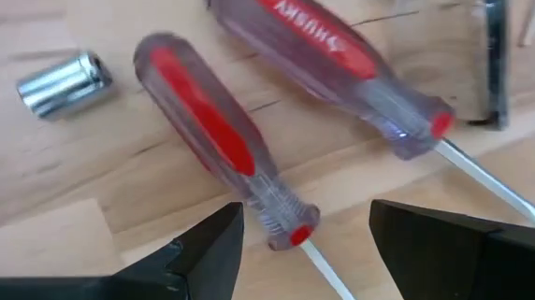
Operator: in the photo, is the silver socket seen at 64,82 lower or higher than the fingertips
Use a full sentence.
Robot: The silver socket seen at 64,82 is higher in the photo.
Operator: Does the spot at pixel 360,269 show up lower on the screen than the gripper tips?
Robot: Yes.
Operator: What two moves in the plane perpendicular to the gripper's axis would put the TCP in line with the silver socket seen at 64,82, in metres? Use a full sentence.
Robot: In the tool frame, pointing the fingers straight at the silver socket seen at 64,82 calls for a shift of 0.083 metres to the left and 0.046 metres up.
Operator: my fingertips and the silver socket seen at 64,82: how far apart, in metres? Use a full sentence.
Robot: The silver socket seen at 64,82 sits 0.096 metres from the gripper's fingertips.
